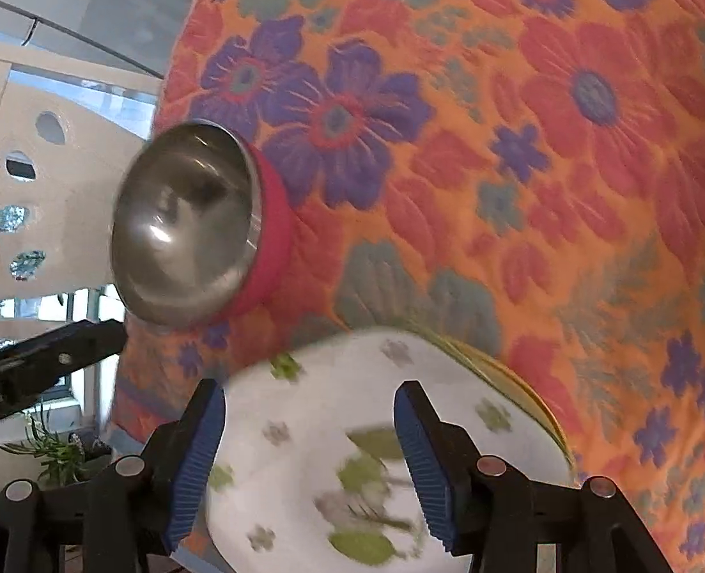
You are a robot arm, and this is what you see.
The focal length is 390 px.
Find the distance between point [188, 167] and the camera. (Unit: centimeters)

About 20.8 cm.

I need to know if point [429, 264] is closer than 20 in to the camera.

Yes.

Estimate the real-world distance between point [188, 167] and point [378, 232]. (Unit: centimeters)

About 11.8 cm.

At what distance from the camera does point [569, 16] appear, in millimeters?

About 162 mm.

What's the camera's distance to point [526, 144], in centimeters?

About 18.2 cm.

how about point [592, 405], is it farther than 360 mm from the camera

No.

